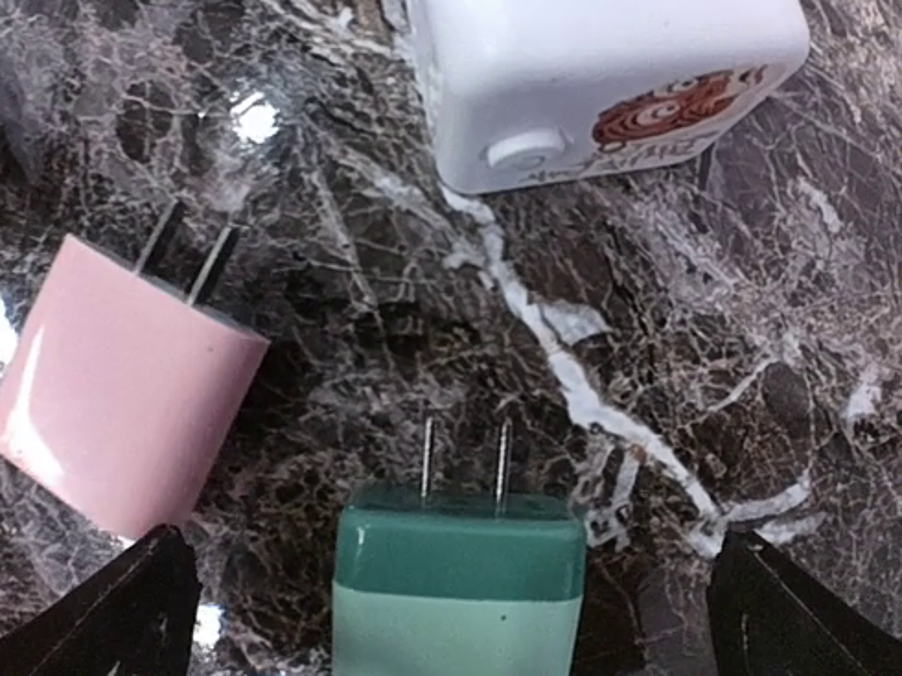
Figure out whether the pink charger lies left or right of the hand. Left
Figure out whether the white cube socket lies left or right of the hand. Right
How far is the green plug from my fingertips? Around 0.2 in
